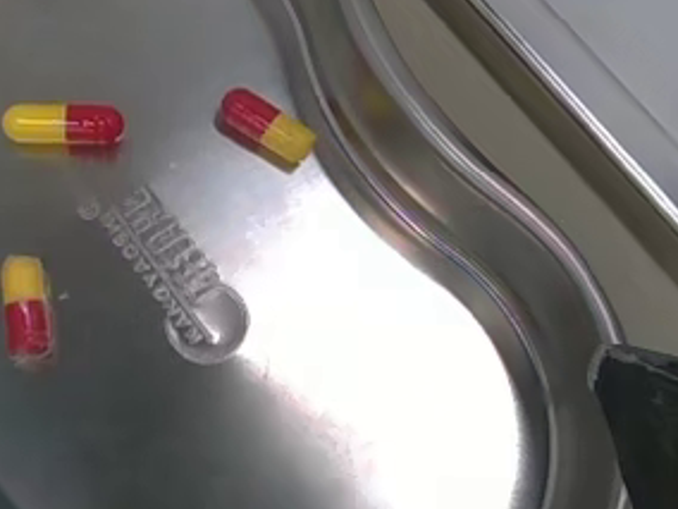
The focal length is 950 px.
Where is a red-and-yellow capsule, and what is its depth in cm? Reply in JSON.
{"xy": [249, 118], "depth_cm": 18.4}
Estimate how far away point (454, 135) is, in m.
0.162
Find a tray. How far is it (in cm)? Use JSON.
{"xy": [309, 416], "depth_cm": 17.2}
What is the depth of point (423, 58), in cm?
19.3
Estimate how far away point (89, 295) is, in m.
0.179
